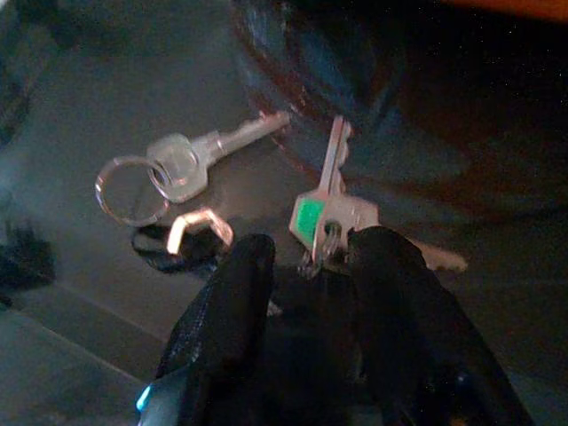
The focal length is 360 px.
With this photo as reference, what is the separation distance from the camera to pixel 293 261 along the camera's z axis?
121 millimetres

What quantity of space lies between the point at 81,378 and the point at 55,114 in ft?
0.341

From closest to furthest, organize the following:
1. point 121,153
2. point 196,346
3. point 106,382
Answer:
point 196,346 < point 106,382 < point 121,153

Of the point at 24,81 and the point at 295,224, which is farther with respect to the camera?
the point at 24,81

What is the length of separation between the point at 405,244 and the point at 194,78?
108mm

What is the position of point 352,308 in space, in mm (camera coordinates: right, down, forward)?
(21, 29, 110)

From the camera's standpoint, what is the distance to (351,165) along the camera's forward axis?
0.140 meters

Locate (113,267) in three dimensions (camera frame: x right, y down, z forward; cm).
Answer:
(-6.2, 1.9, 12.8)

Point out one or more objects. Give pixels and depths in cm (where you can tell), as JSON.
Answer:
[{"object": "keys", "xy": [332, 213], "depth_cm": 11.7}, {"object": "larger ring", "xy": [133, 188]}]

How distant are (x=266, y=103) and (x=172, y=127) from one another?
0.038m

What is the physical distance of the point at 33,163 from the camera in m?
0.141

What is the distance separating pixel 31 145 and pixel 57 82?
2.9 centimetres

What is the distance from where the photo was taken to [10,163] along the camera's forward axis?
5.55 inches

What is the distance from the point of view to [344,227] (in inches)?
4.55

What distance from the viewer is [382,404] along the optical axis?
6.3cm

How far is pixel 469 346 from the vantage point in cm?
6.2

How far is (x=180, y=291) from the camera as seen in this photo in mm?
123
